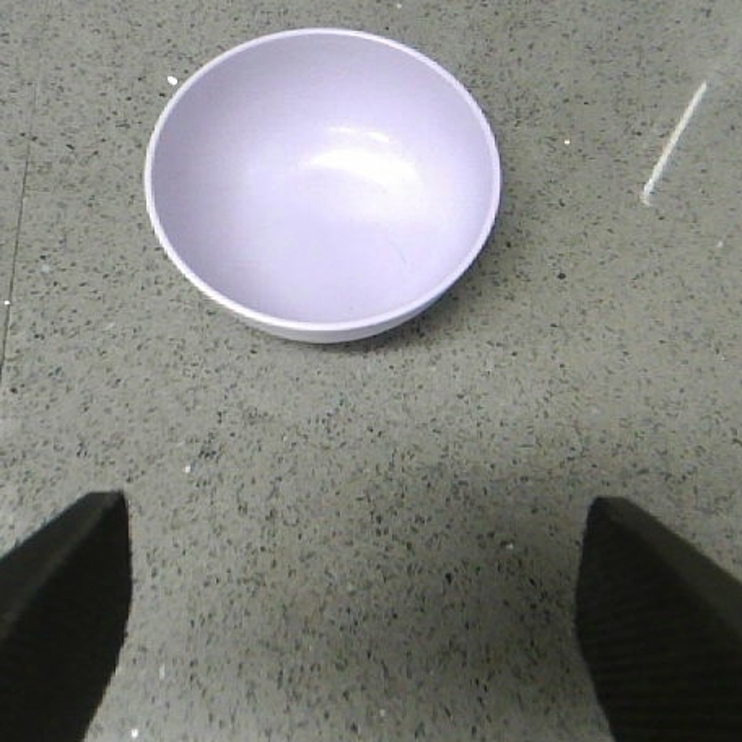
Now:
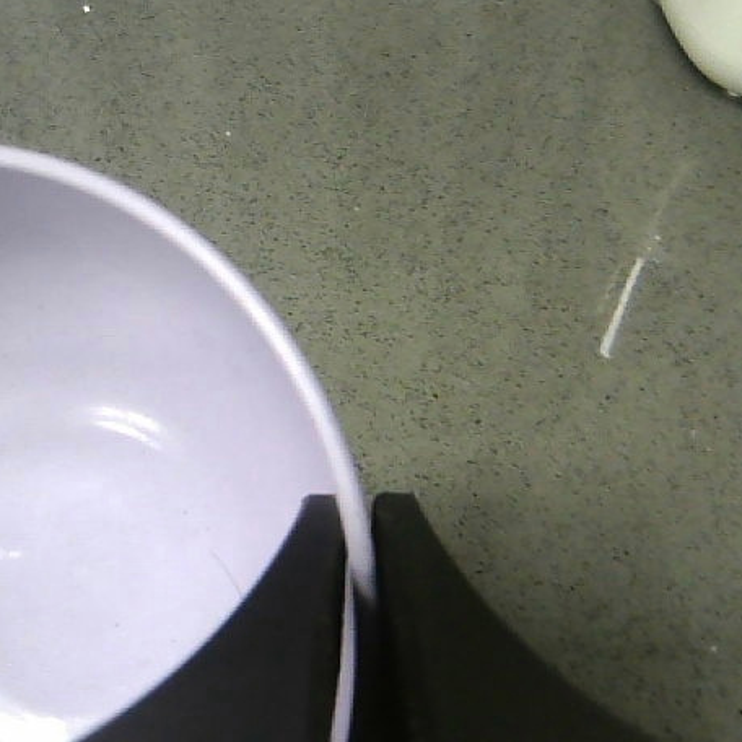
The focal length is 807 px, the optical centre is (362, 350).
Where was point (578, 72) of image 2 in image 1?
out of view
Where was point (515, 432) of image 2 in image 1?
[609, 287]
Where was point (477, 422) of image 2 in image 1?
[563, 276]
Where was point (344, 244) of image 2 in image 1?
hidden
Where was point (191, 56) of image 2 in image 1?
out of view
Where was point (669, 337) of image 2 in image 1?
out of view
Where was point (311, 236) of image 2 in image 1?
hidden
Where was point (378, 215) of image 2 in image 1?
[429, 14]
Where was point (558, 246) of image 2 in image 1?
[656, 55]
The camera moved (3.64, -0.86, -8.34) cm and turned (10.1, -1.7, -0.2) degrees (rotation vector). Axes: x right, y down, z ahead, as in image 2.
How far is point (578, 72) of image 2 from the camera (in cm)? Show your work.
Match in image 1: out of view, so can't triangulate
Depth by eye ≈ 58.9 cm
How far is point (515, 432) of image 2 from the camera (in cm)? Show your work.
Match in image 1: (609, 287)
Lens distortion: small
With the camera's turn undone = (609, 287) rotated by (-10.1, 1.7, 0.2) degrees = (636, 431)
Disparity in x = 636 - 515 = 121 px
Pixels from centre = 636 - 362 = 274 px
Depth = (focal length · move right - pixels from centre · move ahead) / disparity = (807 · 3.64 - 274 · (-8.34)) / 121 = (2937.48 - (-2285.16)) / 121 = 5222.64 / 121 = 43.2 cm
